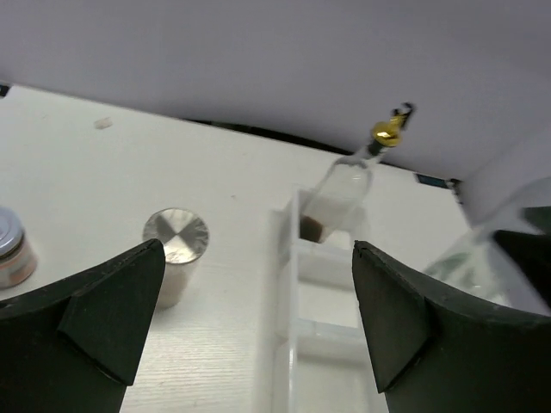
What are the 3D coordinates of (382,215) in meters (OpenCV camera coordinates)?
(0.244, 0.012, 0.724)

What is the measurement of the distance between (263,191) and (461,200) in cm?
60.5

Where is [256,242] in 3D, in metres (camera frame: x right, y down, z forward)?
(-0.022, 0.055, 0.574)

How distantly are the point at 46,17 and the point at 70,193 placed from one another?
0.883 ft

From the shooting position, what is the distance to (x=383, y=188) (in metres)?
0.775

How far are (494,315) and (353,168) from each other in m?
0.382

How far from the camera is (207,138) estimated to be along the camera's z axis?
0.667 meters

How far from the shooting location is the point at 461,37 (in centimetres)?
59.3

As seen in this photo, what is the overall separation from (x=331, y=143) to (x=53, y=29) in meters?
0.581

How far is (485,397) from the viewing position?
61 mm

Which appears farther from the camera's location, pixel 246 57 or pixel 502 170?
pixel 502 170

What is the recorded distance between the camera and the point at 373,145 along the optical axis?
0.406 metres

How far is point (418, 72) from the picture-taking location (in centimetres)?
65.2

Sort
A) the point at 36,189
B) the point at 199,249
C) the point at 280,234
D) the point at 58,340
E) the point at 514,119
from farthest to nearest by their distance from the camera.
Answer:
the point at 514,119
the point at 280,234
the point at 36,189
the point at 199,249
the point at 58,340

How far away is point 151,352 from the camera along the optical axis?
42.7 cm

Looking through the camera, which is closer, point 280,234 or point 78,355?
point 78,355

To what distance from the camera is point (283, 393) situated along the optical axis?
15.94 inches

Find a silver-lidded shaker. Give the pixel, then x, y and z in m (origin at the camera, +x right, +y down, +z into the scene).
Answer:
[175, 237], at (-0.099, 0.030, 0.357)

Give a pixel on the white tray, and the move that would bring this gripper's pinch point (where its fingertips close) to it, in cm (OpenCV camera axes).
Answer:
(286,327), offset (2.8, 13.9, 29.6)
